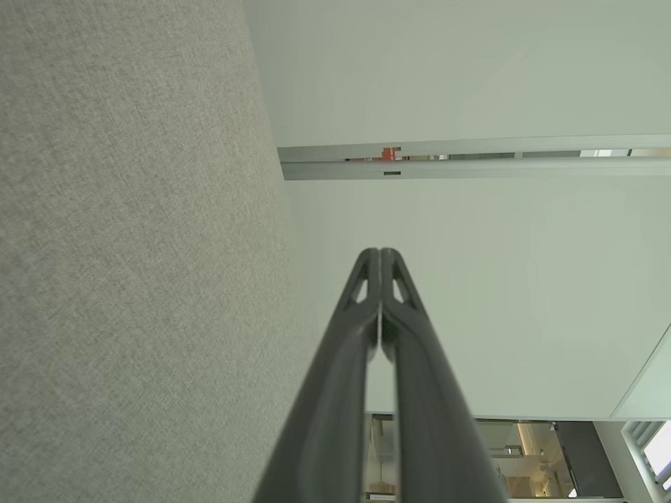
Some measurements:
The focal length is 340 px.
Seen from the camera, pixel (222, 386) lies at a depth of 10.6 in.
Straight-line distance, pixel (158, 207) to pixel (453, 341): 36.4 in.
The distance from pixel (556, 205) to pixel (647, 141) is 7.6 in.
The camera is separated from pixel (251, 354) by 12.4 in.
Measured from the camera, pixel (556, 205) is 26.5 in away.
